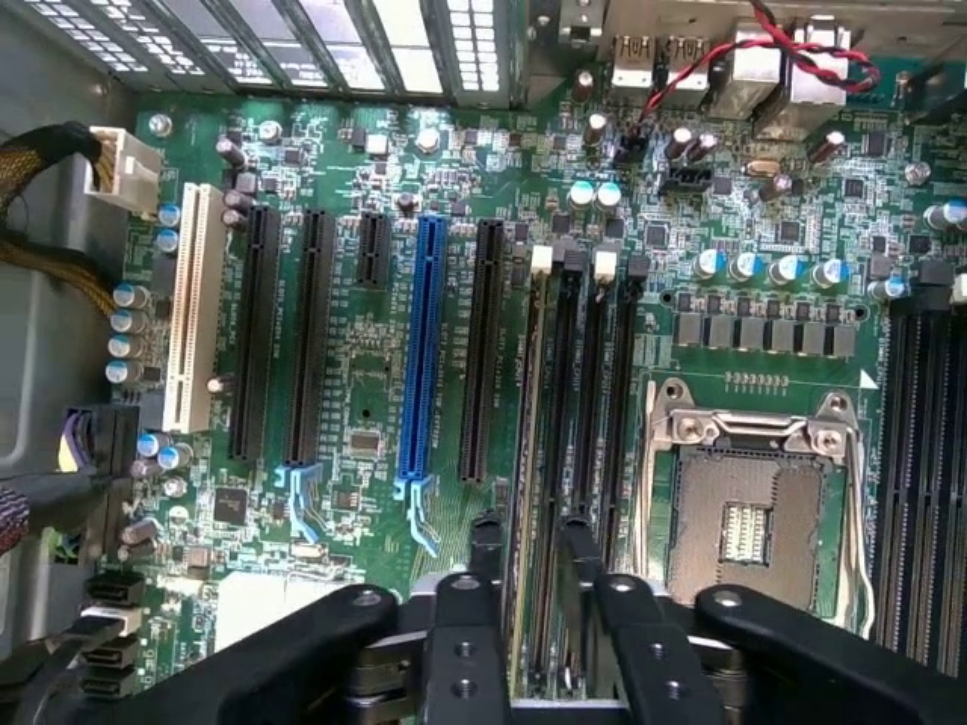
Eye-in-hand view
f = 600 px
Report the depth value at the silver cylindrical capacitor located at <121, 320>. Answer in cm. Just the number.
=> 21
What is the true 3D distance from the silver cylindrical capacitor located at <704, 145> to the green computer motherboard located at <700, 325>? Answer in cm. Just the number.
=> 6
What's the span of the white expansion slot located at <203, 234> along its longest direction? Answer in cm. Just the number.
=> 8
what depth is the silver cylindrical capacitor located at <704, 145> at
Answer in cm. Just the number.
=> 20
